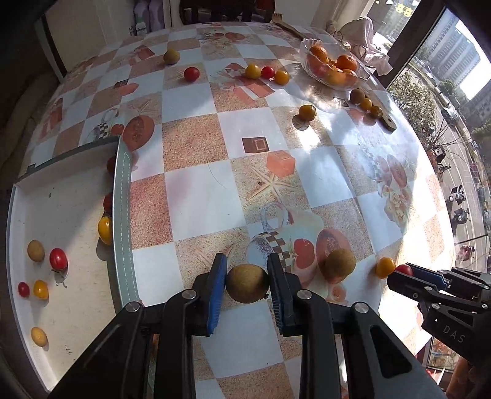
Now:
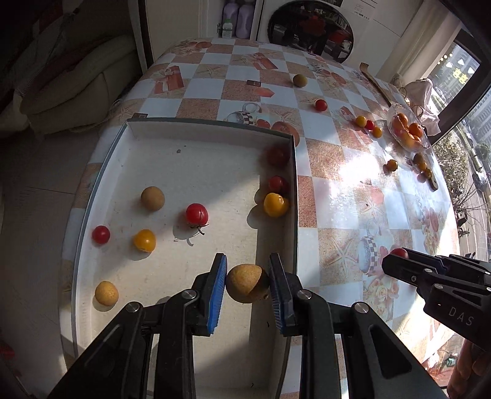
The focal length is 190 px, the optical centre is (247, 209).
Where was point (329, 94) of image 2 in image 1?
[212, 56]
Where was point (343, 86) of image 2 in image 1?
[238, 42]
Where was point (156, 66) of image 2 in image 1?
[48, 105]
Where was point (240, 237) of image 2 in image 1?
[94, 272]
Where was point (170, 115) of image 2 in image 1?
[48, 157]
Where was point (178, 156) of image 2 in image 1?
[49, 200]
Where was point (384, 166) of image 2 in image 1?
[294, 117]
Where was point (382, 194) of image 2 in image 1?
[291, 158]
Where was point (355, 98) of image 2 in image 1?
[254, 49]
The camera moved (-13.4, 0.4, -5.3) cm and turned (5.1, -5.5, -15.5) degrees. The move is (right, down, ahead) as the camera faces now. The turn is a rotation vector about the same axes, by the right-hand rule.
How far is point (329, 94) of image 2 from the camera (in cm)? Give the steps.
Match in image 1: (212, 56)
Lens distortion: too large to triangulate
Depth by eye ≈ 30.9 cm
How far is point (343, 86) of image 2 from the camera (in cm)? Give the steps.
Match in image 1: (238, 42)
Lens distortion: too large to triangulate
Depth by eye ≈ 33.5 cm
